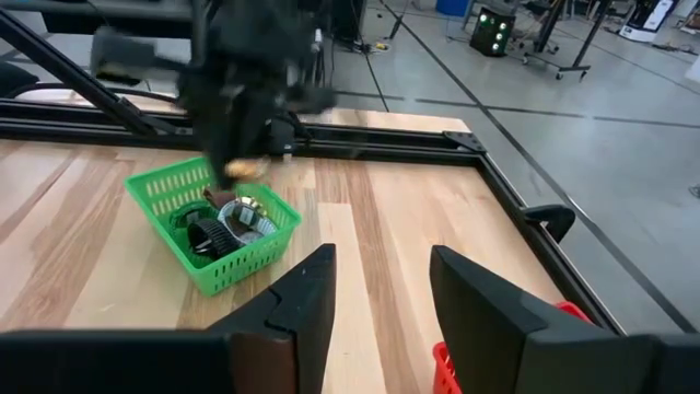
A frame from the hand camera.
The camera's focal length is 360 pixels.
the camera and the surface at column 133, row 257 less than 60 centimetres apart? Yes
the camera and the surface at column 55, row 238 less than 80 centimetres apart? Yes
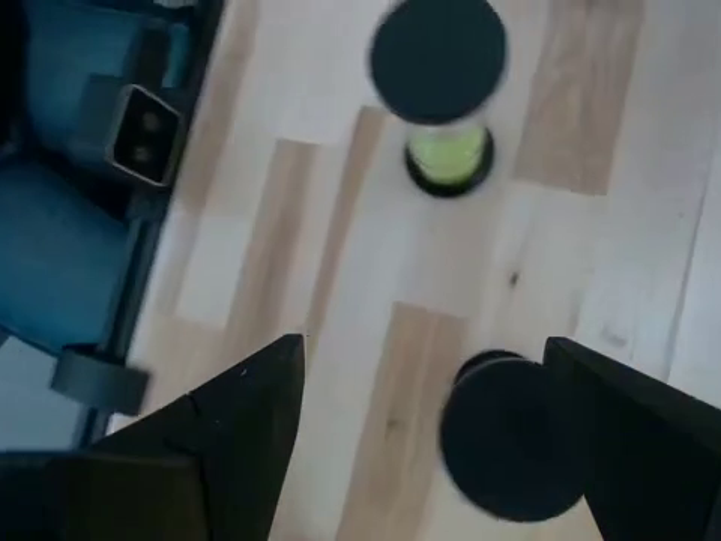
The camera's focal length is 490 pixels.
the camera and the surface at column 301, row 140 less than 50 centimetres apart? Yes
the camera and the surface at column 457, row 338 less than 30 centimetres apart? Yes
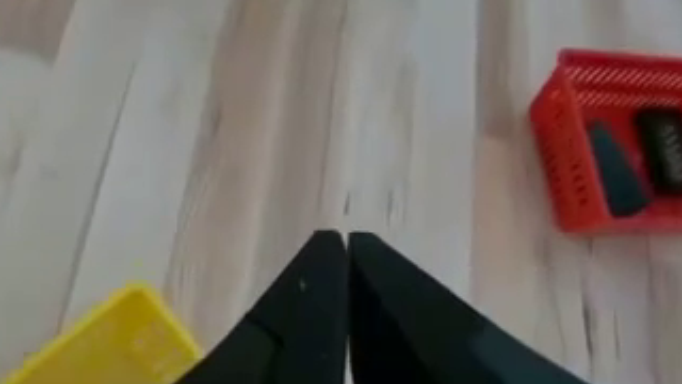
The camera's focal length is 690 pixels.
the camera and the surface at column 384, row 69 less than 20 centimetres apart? No
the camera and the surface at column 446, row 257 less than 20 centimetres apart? No
